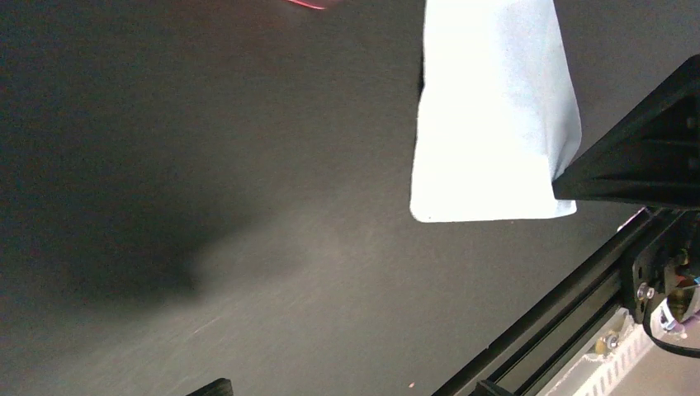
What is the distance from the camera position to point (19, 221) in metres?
0.11

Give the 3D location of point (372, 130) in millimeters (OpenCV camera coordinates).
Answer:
(9, -32, 162)

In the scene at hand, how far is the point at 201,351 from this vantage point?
0.457 ft

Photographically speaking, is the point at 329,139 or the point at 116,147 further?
the point at 329,139

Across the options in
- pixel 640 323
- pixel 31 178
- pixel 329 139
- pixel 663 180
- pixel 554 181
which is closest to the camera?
pixel 31 178

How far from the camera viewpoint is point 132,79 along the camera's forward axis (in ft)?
0.38

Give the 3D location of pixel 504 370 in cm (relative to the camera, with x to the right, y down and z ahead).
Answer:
(10.1, 11.3, 23.7)

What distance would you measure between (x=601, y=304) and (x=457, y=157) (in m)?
0.20

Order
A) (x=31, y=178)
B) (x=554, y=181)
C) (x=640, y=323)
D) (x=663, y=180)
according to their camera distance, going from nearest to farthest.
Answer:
1. (x=31, y=178)
2. (x=663, y=180)
3. (x=554, y=181)
4. (x=640, y=323)

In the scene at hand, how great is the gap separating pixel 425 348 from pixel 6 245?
18.4 cm

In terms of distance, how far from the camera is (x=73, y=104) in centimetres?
11.0

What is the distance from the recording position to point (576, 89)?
23.2 centimetres

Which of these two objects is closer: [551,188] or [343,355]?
[343,355]

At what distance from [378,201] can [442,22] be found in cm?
9.2

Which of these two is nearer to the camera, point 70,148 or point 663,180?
point 70,148

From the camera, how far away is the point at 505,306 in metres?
0.23

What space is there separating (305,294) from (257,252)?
2.9 centimetres

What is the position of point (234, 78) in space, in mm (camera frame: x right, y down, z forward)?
(-44, -45, 131)

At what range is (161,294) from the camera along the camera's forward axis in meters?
0.13

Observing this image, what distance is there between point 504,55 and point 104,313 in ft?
0.71

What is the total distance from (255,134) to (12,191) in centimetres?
7.5

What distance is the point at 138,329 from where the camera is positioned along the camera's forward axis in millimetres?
127

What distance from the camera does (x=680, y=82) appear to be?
0.16 m
